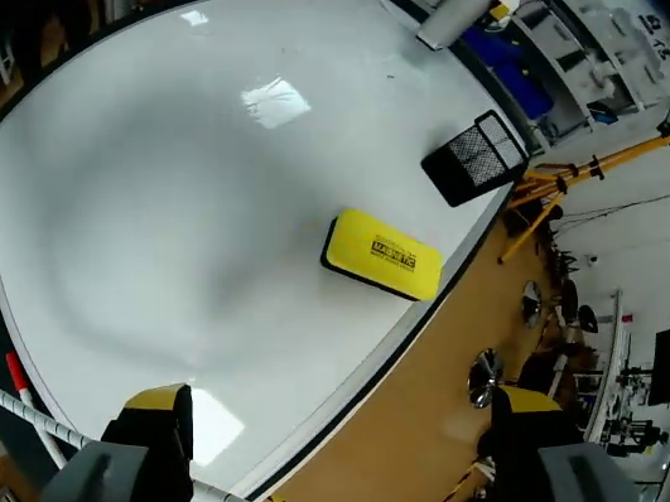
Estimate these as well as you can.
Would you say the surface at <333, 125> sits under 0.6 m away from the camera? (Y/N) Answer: Y
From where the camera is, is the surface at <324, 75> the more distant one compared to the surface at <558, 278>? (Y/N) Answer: N
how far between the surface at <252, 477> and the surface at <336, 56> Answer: About 0.494 m
